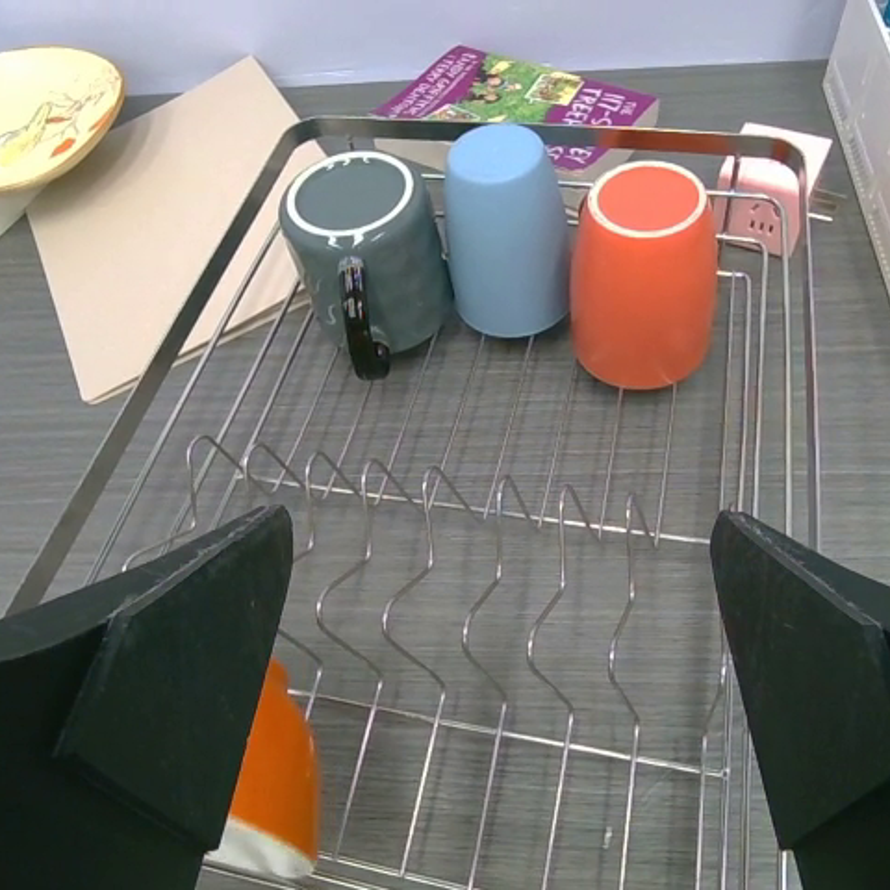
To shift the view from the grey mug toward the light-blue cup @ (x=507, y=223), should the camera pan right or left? right
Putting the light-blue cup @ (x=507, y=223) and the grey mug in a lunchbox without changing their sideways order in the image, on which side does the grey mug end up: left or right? left
